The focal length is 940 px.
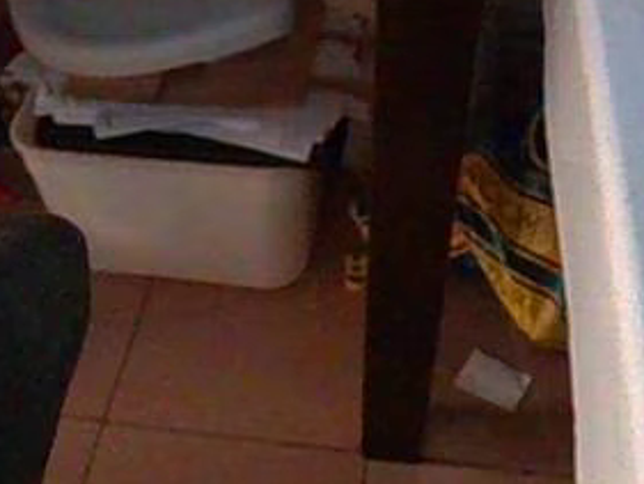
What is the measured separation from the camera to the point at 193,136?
33.92 inches

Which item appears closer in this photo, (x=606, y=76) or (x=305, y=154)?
(x=606, y=76)

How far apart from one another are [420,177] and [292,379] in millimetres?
378

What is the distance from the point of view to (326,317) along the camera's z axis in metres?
0.969

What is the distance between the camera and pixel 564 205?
20.5 centimetres

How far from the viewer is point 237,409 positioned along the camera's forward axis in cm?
90.9

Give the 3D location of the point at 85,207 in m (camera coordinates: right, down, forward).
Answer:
(-0.234, -0.034, 0.930)

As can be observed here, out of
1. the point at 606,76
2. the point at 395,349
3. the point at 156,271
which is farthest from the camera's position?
the point at 156,271

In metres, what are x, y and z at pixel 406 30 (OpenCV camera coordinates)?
(0.047, -0.117, 0.514)

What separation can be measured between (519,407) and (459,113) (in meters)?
0.432

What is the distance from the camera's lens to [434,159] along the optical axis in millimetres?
590

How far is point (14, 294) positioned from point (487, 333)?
895 mm

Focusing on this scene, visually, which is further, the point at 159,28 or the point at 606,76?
the point at 159,28

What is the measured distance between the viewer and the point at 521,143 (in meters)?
0.883

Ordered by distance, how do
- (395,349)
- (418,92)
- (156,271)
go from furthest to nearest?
(156,271) > (395,349) > (418,92)

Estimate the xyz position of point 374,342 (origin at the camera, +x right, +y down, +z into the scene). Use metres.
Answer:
(0.043, 0.081, 0.760)

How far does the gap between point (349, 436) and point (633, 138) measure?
734 millimetres

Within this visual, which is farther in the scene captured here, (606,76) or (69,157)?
(69,157)

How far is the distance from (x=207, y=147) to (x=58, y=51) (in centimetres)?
16.7

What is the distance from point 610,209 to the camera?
173 mm

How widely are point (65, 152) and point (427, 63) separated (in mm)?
457

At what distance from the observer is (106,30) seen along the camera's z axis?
872mm

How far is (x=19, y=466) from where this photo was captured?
8.1 centimetres
